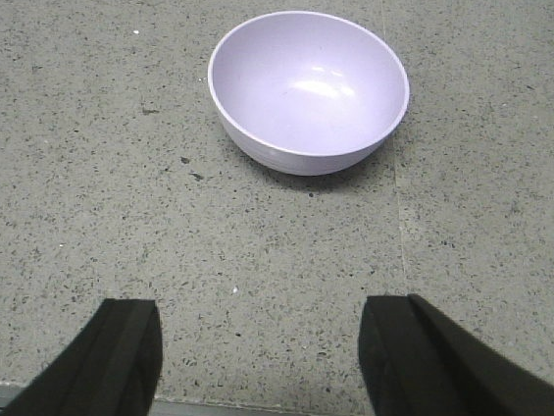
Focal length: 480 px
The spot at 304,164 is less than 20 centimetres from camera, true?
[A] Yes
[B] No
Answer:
B
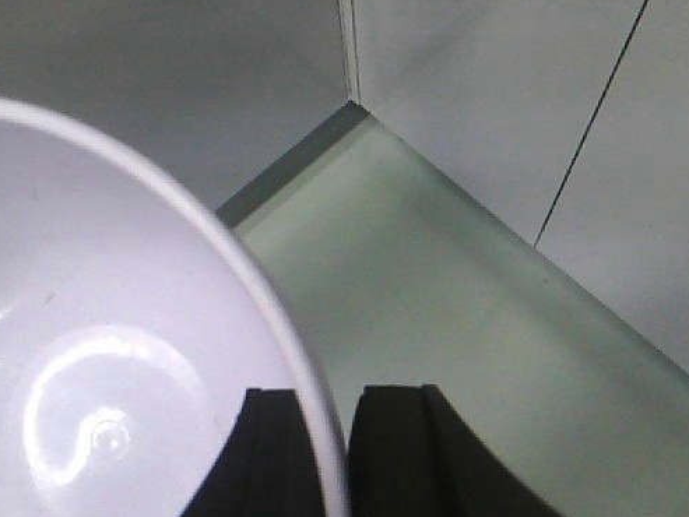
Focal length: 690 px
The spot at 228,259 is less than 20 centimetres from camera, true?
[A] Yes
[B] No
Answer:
A
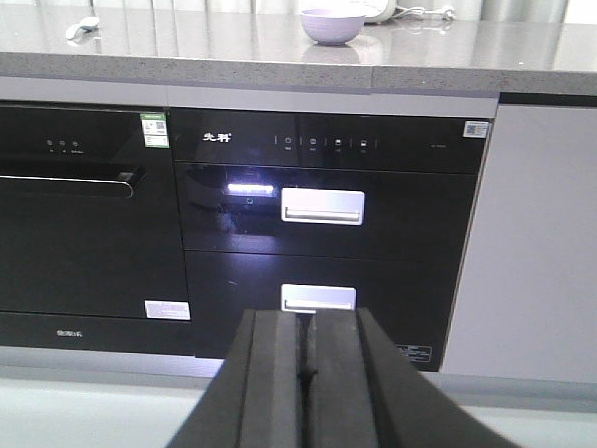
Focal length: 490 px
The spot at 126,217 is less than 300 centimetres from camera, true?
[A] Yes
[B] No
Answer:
A
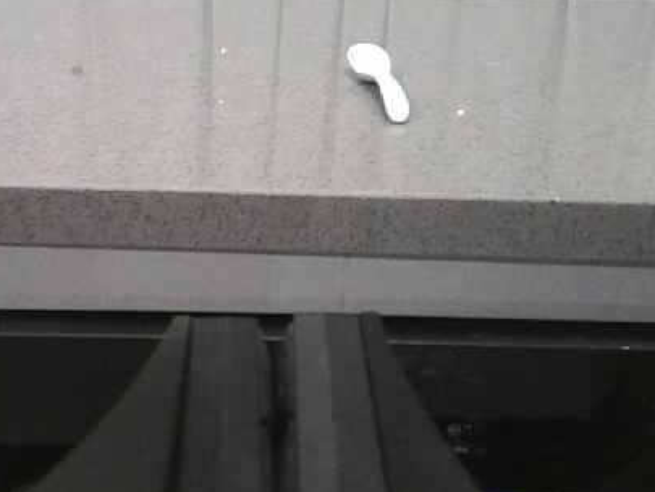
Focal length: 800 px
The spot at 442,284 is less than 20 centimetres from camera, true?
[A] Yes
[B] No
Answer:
B
